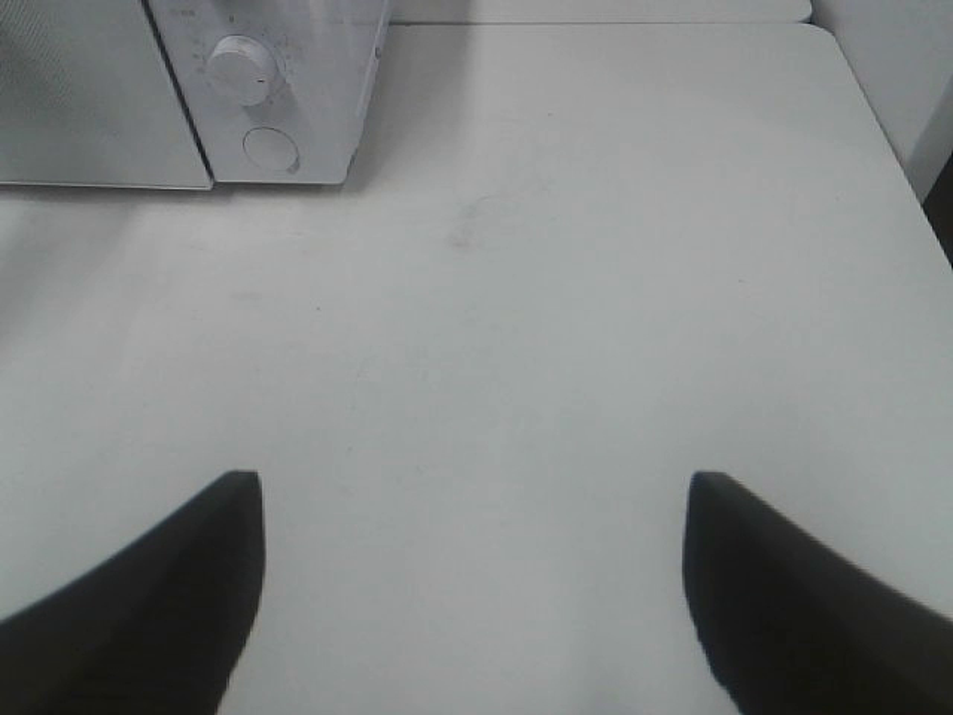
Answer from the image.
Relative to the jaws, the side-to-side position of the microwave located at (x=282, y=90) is 11 centimeters to the left.
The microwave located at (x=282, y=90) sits 46 centimeters from the camera.
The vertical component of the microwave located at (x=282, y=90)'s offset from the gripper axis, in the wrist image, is 5 centimeters up.
